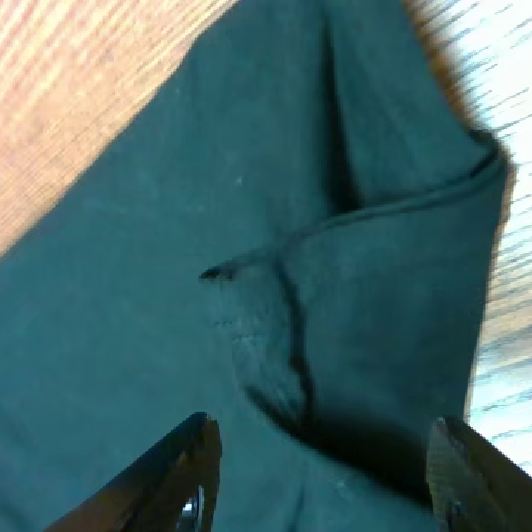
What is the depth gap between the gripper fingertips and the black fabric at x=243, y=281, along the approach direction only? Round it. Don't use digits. nine centimetres
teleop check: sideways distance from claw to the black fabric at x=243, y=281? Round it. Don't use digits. left: three centimetres
